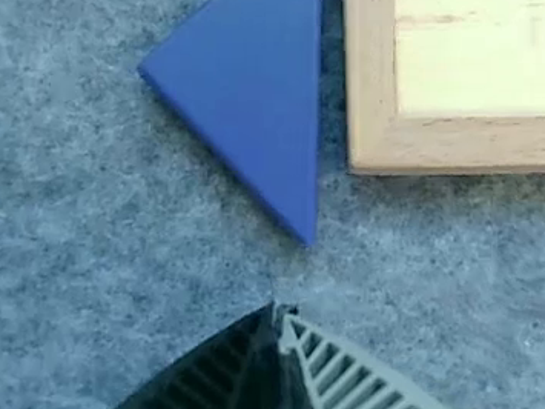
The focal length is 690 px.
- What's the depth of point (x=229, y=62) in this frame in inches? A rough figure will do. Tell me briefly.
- Depth: 5 inches.
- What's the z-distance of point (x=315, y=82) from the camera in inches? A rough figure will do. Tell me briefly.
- About 5 inches.
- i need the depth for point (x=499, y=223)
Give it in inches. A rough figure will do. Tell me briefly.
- Approximately 5 inches.
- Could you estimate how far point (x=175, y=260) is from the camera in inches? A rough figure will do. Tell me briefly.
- That's 5 inches.
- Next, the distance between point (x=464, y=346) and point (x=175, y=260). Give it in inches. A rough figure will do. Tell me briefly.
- roughly 2 inches
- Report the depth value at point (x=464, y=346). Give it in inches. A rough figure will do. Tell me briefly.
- It's about 5 inches away.
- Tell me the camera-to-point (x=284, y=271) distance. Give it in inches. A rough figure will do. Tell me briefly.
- I'd estimate 5 inches.
